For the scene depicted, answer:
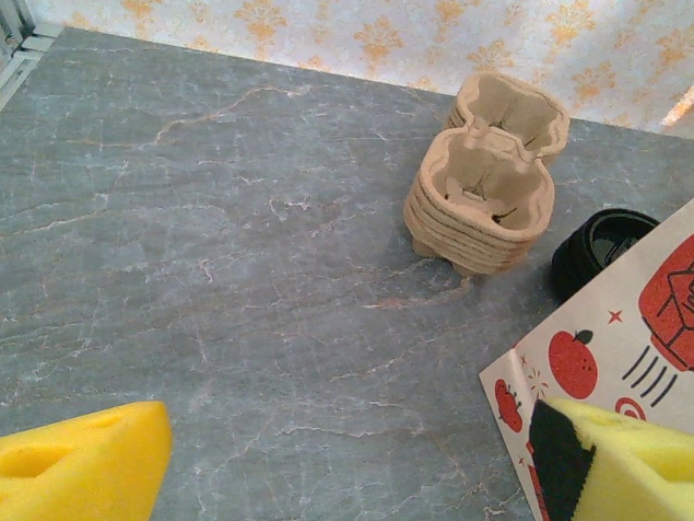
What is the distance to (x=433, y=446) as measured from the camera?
0.305 metres

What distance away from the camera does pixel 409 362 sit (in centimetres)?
33.6

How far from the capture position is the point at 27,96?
16.43 inches

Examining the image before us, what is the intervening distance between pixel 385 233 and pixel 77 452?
1.142 ft

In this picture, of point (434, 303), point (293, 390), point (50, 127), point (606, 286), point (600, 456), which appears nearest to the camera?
point (600, 456)

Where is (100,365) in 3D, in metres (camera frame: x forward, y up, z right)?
(0.294, -0.073, -0.172)

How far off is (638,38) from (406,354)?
19.05 inches

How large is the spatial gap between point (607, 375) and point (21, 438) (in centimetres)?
23.3

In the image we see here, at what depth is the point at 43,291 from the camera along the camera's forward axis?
0.315 meters

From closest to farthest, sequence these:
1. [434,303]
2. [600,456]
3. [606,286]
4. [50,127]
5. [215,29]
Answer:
[600,456], [606,286], [434,303], [50,127], [215,29]

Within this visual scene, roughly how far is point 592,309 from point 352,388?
6.72 inches

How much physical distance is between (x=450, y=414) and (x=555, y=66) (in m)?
0.462

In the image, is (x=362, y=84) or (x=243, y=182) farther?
(x=362, y=84)

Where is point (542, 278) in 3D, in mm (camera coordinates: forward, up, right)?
(407, -17, 185)

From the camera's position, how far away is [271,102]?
0.477 meters

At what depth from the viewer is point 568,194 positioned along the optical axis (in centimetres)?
48.1

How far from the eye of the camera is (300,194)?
1.347ft

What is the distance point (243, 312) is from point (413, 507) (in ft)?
0.599

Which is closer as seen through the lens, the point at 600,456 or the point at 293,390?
the point at 600,456

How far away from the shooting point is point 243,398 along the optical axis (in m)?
0.299

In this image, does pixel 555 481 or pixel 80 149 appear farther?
pixel 80 149

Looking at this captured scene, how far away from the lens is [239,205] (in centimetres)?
39.0

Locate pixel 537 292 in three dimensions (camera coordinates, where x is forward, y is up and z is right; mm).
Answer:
(397, -30, 175)
